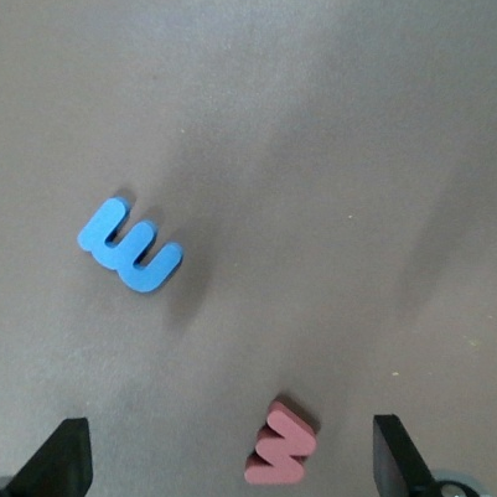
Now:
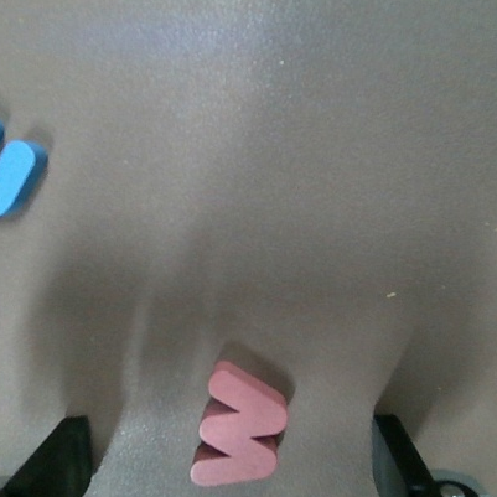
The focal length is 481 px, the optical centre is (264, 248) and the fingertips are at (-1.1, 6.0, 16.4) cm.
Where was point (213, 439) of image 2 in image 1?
[264, 453]
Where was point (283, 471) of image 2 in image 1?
[308, 480]
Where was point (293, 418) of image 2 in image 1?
[318, 445]
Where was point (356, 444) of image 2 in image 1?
[357, 466]
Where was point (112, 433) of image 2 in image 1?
[196, 441]
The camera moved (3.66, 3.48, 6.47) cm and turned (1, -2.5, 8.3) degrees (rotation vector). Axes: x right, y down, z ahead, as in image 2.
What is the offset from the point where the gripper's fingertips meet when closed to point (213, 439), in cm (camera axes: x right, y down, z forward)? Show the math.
Same point in image 1: (264, 453)
Lens distortion: small
Without the rotation = (264, 453) rotated by (-1, 2.5, -8.3) degrees = (316, 460)
Parallax in x = 316 - 213 = 103 px
Pixels from centre = 316 - 264 = 52 px
Depth = (focal length * move right - pixels from centre * move ahead) / parallax = (481 * 3.66 - 52 * 6.47) / 103 = (1760.46 - 336.44) / 103 = 1424.02 / 103 = 13.8 cm
Right of the camera = (x - centre x) * depth / focal length = (213 - 264) * 13.8 / 481 = -1.5 cm
Down from the camera = (y - centre y) * depth / focal length = (439 - 248) * 13.8 / 481 = 5.5 cm
Offset = (right, down, depth) - fingertips = (-1.5, 5.5, 13.8) - (-1.1, 6.0, 16.4) = (-0.4, -0.5, -2.6) cm
Between the fingers? maybe
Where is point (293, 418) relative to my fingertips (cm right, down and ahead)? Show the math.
Same point in image 1: (318, 445)
Lens distortion: small
Without the rotation = (318, 445) rotated by (-1, 2.5, -8.3) degrees = (369, 445)
Parallax in x = 369 - 293 = 76 px
Pixels from centre = 369 - 264 = 105 px
Depth = (focal length * move right - pixels from centre * move ahead) / parallax = (481 * 3.66 - 105 * 6.47) / 76 = (1760.46 - 679.35) / 76 = 1081.11 / 76 = 14.2 cm
Right of the camera = (x - centre x) * depth / focal length = (293 - 264) * 14.2 / 481 = 0.9 cm
Down from the camera = (y - centre y) * depth / focal length = (418 - 248) * 14.2 / 481 = 5.0 cm
Offset = (right, down, depth) - fingertips = (0.9, 5.0, 14.2) - (-1.1, 6.0, 16.4) = (2.0, -1.0, -2.2) cm
Between the fingers? maybe
